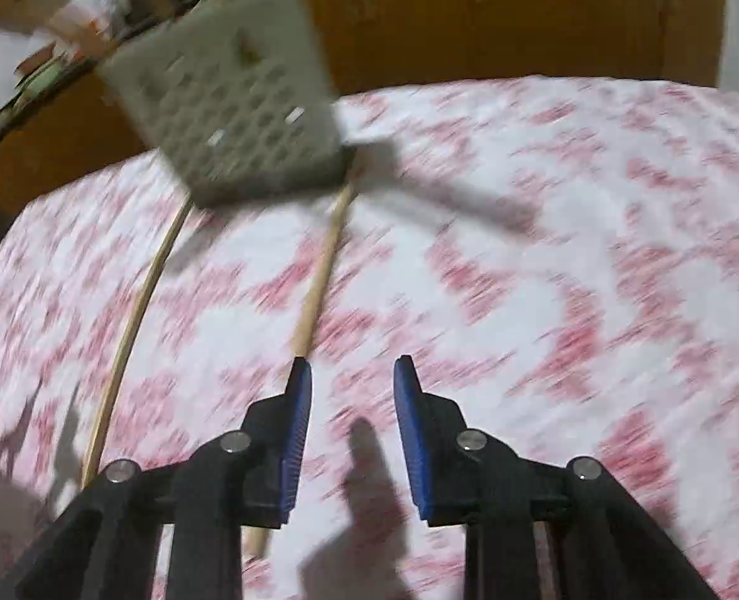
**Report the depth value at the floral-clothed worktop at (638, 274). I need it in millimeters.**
164

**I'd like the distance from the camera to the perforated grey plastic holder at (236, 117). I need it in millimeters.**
209

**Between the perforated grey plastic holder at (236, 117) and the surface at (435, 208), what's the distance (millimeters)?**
135

